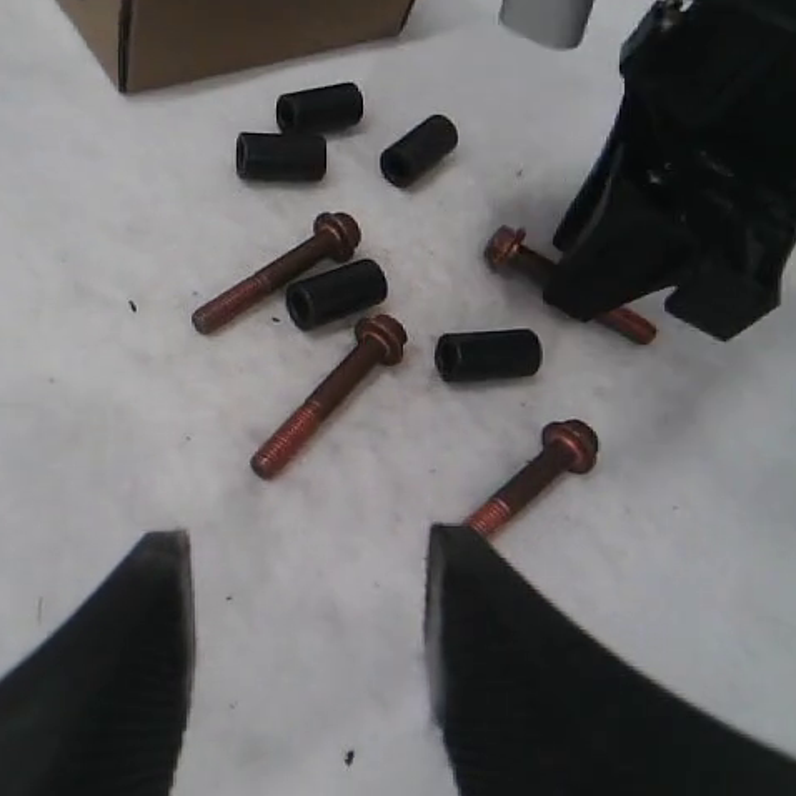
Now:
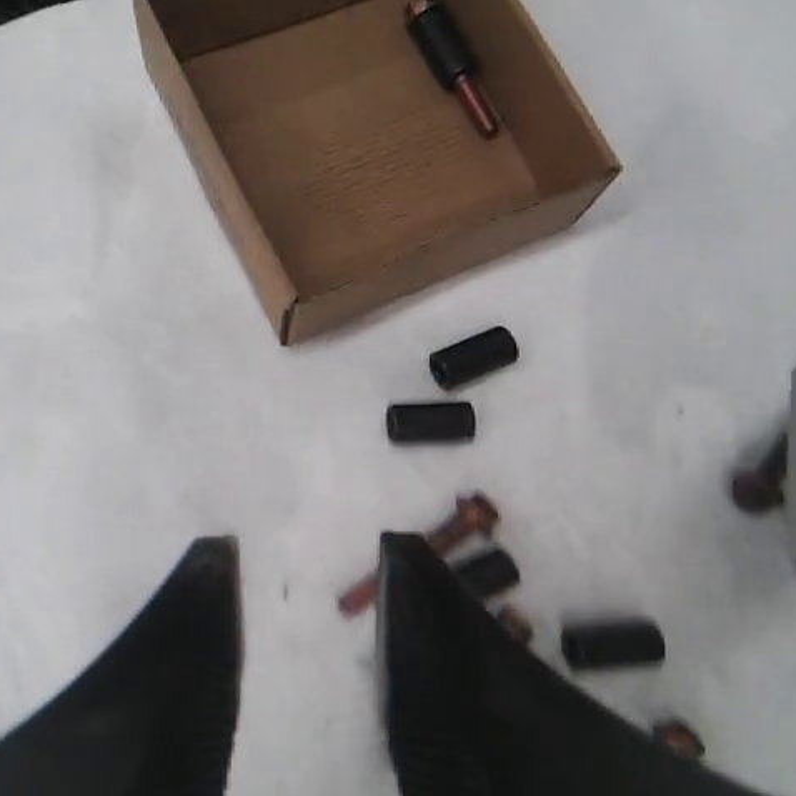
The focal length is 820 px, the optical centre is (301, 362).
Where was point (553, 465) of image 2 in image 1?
[408, 211]
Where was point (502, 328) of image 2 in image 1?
[351, 84]
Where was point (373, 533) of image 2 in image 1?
[228, 260]
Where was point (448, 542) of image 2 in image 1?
[309, 260]
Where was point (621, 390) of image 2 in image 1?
[463, 156]
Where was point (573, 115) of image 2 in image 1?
out of view
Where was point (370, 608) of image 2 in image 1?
[230, 325]
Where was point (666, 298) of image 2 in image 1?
[492, 91]
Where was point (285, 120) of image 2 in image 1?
out of view
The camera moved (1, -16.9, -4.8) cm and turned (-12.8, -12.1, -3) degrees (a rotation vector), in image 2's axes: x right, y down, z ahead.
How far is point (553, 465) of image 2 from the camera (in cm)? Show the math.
Same point in image 1: (408, 211)
Lens distortion: small
Corrected for the turn = (408, 211) rotated by (12.8, 12.1, 3) degrees = (622, 6)
Parallax in y = 6 - 465 = -459 px
Pixels from centre = 6 - 362 = -356 px
Depth = (focal length × move down - pixels from centre × move ahead) / parallax = (820 × (-16.9) - (-356) × (-4.8)) / (-459) = (-13858 - 1708.8) / (-459) = -15566.8 / (-459) = 33.9 cm
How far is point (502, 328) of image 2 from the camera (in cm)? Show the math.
Same point in image 1: (351, 84)
Lens distortion: small
Corrected for the turn = (351, 84) rotated by (12.8, 12.1, 3) degrees = (569, -150)
Parallax in y = -150 - 328 = -478 px
Pixels from centre = -150 - 362 = -512 px
Depth = (focal length × move down - pixels from centre × move ahead) / parallax = (820 × (-16.9) - (-512) × (-4.8)) / (-478) = (-13858 - 2457.6) / (-478) = -16315.6 / (-478) = 34.1 cm
